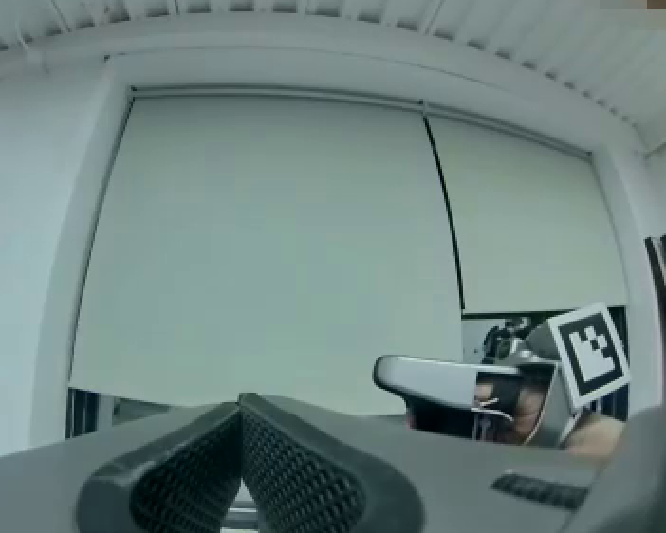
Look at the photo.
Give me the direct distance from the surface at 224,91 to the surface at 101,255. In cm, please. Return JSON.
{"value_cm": 103.4}

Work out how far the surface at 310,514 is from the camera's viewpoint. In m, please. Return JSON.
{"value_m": 0.067}

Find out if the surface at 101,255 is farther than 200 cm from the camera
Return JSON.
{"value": false}

